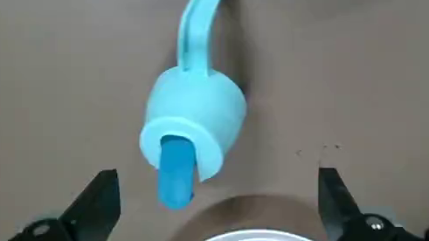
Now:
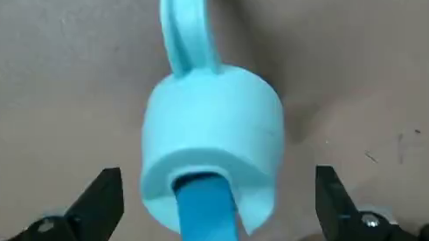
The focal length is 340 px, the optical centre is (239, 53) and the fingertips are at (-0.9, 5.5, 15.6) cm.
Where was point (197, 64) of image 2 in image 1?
[195, 65]
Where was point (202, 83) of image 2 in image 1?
[196, 79]
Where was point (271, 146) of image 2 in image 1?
[231, 132]
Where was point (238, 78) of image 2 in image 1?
[220, 82]
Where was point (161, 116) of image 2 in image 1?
[164, 94]
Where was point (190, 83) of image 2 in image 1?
[188, 77]
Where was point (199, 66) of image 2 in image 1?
[196, 67]
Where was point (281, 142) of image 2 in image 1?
[238, 131]
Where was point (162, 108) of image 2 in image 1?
[166, 89]
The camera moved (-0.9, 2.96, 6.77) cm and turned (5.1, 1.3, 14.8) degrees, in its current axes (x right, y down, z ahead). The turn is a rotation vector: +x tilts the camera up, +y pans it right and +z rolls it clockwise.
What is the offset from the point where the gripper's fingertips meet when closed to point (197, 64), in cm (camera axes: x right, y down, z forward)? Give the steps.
Same point in image 1: (195, 65)
Lens distortion: small
Without the rotation = (195, 65) rotated by (-5.1, -1.3, -14.8) degrees = (195, 107)
Disparity in y = 107 − 64 = 43 px
Pixels from centre = 107 − 53 = 54 px
Depth = (focal length × move down − pixels from centre × move ahead) ÷ disparity = (340 × 2.96 − 54 × 6.77) ÷ 43 = (1006.4 − 365.58) ÷ 43 = 640.82 ÷ 43 = 14.9 cm
Right of the camera = (x − centre x) × depth ÷ focal length = (197 − 239) × 14.9 ÷ 340 = -1.8 cm
Down from the camera = (y − centre y) × depth ÷ focal length = (64 − 53) × 14.9 ÷ 340 = 0.5 cm
Offset = (right, down, depth) − fingertips = (-1.8, 0.5, 14.9) − (-0.9, 5.5, 15.6) = (-0.9, -5.0, -0.7) cm
Is that point where the fingertips would close? no
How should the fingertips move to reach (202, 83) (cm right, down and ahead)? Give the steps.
Same point in image 1: (196, 79)
Lens distortion: small
Without the rotation = (196, 79) rotated by (-5.1, -1.3, -14.8) degrees = (200, 121)
Disparity in y = 121 − 83 = 38 px
Pixels from centre = 121 − 53 = 68 px
Depth = (focal length × move down − pixels from centre × move ahead) ÷ disparity = (340 × 2.96 − 68 × 6.77) ÷ 38 = (1006.4 − 460.36) ÷ 38 = 546.04 ÷ 38 = 14.4 cm
Right of the camera = (x − centre x) × depth ÷ focal length = (202 − 239) × 14.4 ÷ 340 = -1.6 cm
Down from the camera = (y − centre y) × depth ÷ focal length = (83 − 53) × 14.4 ÷ 340 = 1.3 cm
Offset = (right, down, depth) − fingertips = (-1.6, 1.3, 14.4) − (-0.9, 5.5, 15.6) = (-0.7, -4.2, -1.2) cm
Is that point where the fingertips would close? no
